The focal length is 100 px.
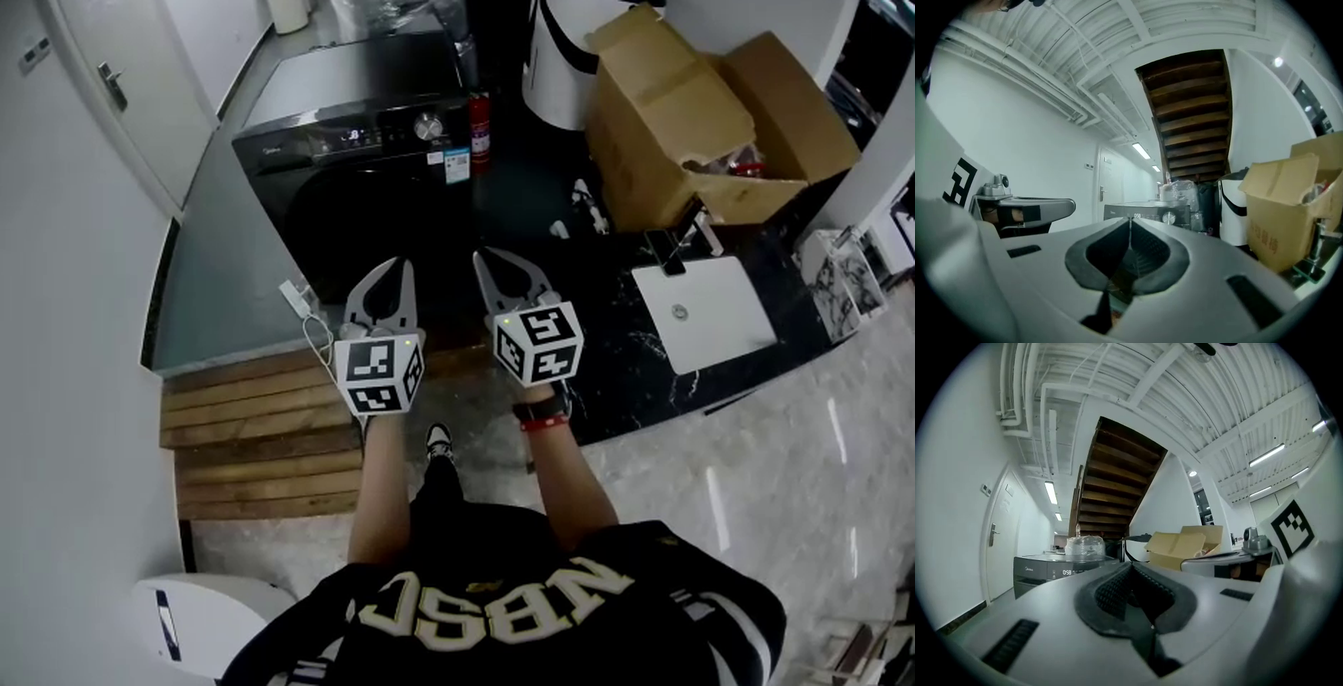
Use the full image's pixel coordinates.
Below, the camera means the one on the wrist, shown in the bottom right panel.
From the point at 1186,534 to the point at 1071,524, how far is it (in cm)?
210.2

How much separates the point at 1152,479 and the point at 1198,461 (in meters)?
1.033

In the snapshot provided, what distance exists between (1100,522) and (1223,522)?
2.542m

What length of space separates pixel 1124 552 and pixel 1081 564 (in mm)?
1210

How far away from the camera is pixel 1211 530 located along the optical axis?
1.019 m

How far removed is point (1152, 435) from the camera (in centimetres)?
120.9

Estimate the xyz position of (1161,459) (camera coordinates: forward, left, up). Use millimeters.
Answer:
(1694, -575, 1004)

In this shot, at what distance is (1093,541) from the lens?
1337 mm

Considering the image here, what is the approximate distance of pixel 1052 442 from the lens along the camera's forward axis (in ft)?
3.511

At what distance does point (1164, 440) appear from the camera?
1273mm

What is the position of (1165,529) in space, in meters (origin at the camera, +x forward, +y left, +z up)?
(1.689, -0.610, -0.281)

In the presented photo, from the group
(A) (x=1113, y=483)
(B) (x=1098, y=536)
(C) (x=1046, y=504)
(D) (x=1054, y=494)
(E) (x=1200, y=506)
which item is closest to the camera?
(B) (x=1098, y=536)

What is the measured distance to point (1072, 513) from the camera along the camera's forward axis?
205.5 cm

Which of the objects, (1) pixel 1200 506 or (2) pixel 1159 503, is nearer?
(2) pixel 1159 503

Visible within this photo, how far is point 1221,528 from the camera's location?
3.064ft

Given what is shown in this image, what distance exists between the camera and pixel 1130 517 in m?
2.426

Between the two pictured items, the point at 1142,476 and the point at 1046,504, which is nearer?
the point at 1142,476
